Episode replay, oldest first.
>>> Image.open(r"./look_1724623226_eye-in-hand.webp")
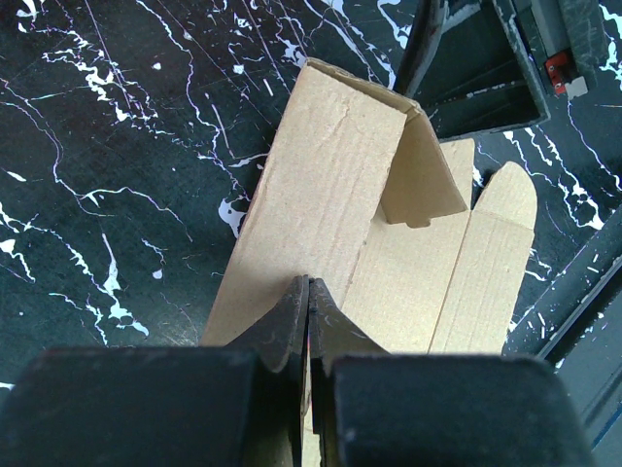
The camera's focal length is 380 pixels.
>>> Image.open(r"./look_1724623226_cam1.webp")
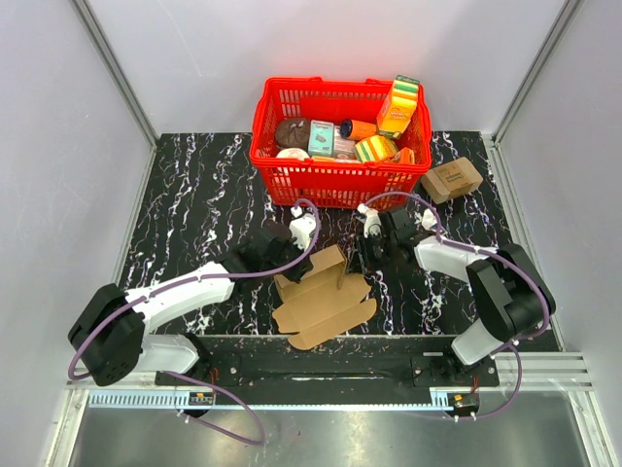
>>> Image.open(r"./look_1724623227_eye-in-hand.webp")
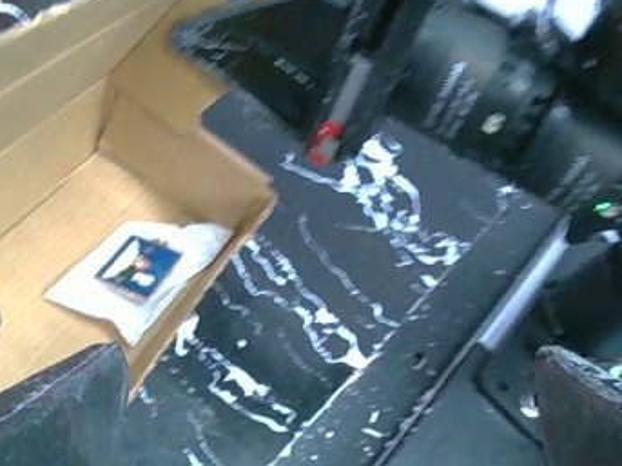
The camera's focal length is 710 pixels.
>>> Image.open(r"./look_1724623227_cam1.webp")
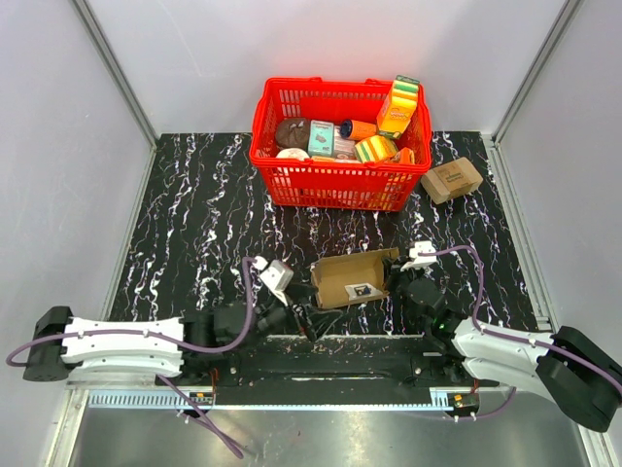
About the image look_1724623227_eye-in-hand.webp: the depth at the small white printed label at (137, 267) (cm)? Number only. 35.1
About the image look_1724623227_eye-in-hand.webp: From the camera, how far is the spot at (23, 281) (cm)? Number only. 32.8
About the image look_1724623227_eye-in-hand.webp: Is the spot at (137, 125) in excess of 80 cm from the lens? nope
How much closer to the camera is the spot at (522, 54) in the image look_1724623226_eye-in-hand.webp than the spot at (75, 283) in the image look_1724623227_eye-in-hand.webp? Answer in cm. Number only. 19.8
